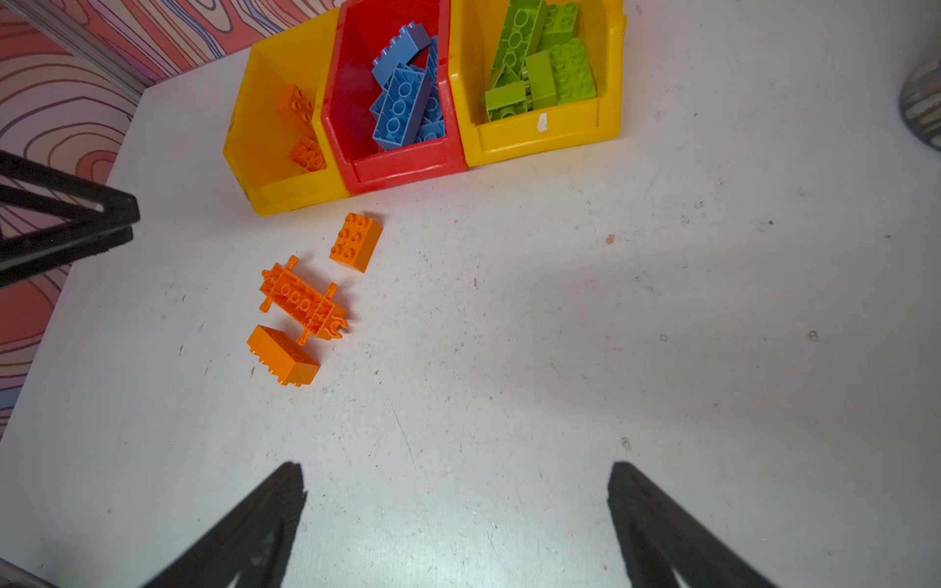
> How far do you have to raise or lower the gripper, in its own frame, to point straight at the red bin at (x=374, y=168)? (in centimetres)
Go 4.7 cm up.
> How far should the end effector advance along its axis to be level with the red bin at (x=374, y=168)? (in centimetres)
Approx. 26.0 cm.
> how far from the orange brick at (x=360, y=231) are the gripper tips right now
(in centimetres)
About 26.2 cm straight-line.
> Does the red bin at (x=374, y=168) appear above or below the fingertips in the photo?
In the photo, the red bin at (x=374, y=168) is above the fingertips.
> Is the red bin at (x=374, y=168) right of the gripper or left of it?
My answer: left.
